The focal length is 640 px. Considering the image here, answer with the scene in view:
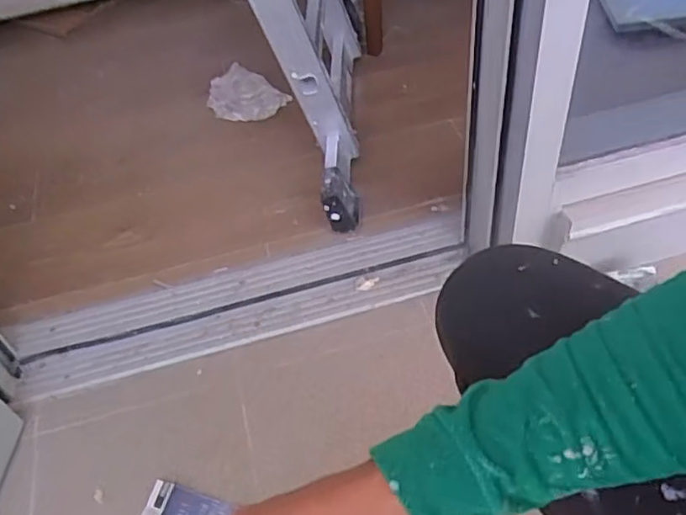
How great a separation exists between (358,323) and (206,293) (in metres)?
0.251

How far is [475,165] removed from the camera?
925mm

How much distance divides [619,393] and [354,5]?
4.660 feet

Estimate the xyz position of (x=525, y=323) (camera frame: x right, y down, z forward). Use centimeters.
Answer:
(13.5, 4.9, 47.3)

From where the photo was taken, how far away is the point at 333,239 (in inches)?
42.26

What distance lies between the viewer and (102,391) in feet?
3.216

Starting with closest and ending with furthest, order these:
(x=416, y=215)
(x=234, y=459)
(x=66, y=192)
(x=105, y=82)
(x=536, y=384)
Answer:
1. (x=536, y=384)
2. (x=234, y=459)
3. (x=416, y=215)
4. (x=66, y=192)
5. (x=105, y=82)

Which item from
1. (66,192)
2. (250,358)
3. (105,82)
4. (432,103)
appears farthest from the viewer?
(105,82)

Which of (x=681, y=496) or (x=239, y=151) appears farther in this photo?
(x=239, y=151)

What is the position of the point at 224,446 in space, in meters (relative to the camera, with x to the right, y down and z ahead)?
(-0.165, 0.264, 0.889)

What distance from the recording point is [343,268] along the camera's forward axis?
104.2 cm

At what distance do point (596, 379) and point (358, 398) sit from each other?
1.970ft

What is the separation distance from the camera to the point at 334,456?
86.4 cm

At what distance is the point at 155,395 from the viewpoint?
3.157 ft

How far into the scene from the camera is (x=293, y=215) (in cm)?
113.0

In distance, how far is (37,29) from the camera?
172.0 cm

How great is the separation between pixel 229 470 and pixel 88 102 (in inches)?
39.94

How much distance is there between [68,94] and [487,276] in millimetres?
1334

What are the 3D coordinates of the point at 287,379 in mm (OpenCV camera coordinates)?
(-82, 181, 946)

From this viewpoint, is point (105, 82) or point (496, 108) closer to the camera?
point (496, 108)

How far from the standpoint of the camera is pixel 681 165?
36.20 inches

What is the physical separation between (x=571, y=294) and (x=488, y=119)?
0.440 m

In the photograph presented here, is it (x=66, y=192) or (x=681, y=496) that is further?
(x=66, y=192)
